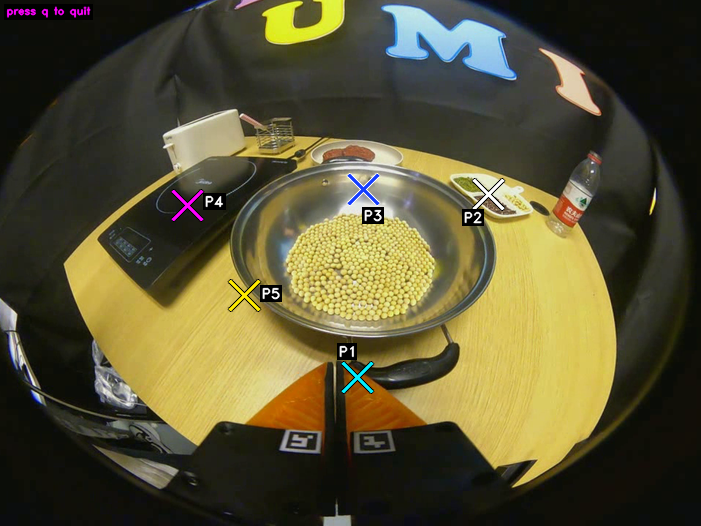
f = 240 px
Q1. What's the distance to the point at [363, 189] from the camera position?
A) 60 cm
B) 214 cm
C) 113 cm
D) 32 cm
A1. D

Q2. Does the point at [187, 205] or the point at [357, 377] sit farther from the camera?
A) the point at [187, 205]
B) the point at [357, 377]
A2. A

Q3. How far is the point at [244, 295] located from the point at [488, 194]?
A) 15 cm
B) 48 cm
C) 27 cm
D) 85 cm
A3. B

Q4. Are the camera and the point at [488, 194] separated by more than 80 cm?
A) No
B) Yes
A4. A

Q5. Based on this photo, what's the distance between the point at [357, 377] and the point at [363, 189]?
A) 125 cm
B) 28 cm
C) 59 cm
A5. B

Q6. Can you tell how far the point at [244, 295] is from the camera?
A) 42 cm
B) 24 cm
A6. B

